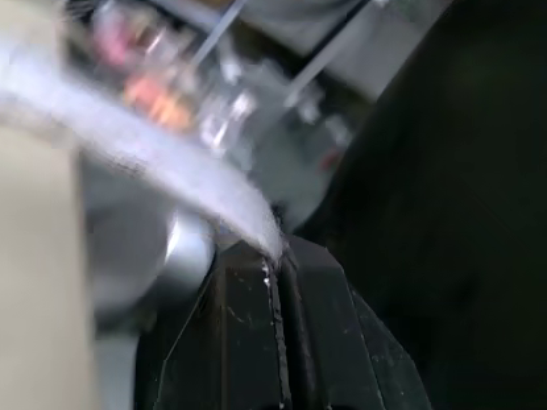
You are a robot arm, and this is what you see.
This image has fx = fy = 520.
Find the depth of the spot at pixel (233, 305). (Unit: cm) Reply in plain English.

Along the camera's viewing axis, the spot at pixel (233, 305) is 6.8cm out.

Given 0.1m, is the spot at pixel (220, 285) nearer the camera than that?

Yes.

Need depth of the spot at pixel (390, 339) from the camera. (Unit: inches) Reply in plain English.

In this image, the depth of the spot at pixel (390, 339) is roughly 2.7in.

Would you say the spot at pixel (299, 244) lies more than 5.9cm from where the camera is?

Yes.

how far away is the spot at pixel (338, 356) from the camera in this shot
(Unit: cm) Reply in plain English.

The z-distance from the camera to the spot at pixel (338, 356) is 6.3cm.

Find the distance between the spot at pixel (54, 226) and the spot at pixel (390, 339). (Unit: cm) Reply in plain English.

The estimated distance from the spot at pixel (390, 339) to the spot at pixel (54, 226) is 13.3cm.

